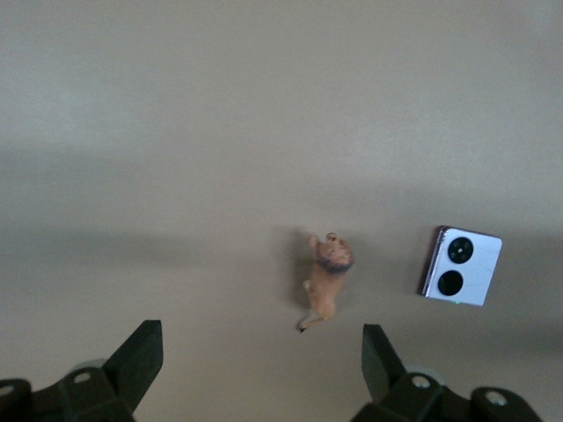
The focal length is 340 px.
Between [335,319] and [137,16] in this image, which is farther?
[335,319]

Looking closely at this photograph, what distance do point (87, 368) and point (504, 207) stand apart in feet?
1.42

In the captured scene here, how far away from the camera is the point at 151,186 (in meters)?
0.34

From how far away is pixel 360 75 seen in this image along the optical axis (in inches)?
13.79

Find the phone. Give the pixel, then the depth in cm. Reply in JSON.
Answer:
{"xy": [461, 266], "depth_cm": 38.6}

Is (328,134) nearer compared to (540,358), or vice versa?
(328,134)

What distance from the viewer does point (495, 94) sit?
37.1 cm

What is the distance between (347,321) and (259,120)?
0.804 ft

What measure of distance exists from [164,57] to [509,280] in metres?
0.46

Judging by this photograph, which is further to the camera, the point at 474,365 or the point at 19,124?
the point at 474,365

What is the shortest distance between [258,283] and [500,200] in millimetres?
295

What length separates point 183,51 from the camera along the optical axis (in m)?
0.33

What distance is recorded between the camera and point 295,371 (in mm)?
397

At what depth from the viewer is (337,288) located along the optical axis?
33.5 centimetres

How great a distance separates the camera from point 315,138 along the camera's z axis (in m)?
0.36

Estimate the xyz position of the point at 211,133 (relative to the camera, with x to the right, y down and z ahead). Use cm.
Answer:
(-7.3, -8.2, 34.3)

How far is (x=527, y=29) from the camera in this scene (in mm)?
362

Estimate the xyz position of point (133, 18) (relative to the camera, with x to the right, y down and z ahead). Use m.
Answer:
(-0.142, -0.184, 0.318)
